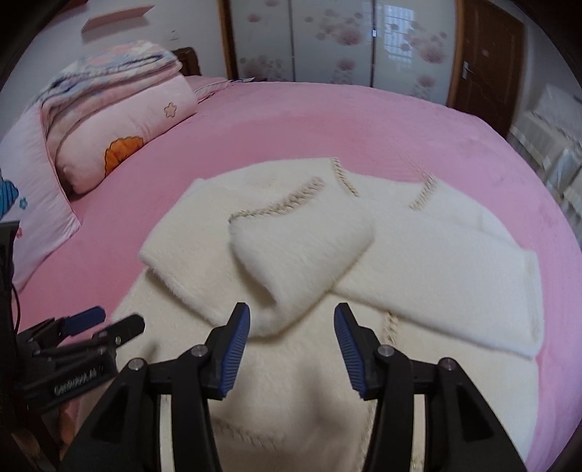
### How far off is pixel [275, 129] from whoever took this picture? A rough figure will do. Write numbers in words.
fifty-four centimetres

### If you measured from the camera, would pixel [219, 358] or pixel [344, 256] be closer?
pixel [219, 358]

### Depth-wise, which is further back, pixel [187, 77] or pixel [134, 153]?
pixel [187, 77]

